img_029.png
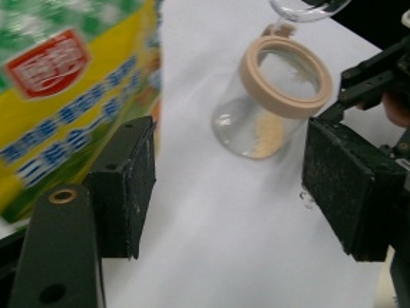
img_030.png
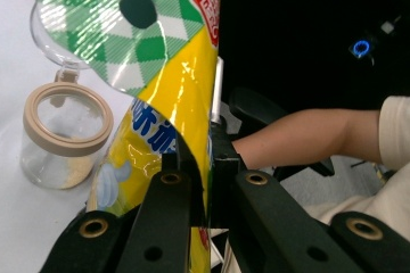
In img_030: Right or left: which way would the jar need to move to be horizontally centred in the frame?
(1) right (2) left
1
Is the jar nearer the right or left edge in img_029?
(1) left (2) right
2
